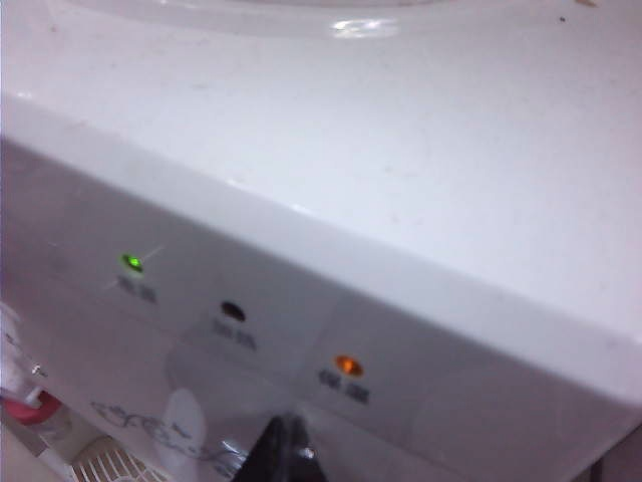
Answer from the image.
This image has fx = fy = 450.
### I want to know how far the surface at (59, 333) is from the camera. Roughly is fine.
~0.14 m

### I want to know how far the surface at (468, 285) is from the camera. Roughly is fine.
~0.06 m

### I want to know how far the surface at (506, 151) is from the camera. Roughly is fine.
~0.09 m

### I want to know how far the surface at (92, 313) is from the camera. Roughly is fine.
~0.12 m

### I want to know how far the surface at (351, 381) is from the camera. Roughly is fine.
~0.08 m

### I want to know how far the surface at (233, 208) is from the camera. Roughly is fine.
~0.07 m

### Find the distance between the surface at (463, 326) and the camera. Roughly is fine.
~0.06 m

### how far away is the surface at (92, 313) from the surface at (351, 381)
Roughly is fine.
~0.07 m

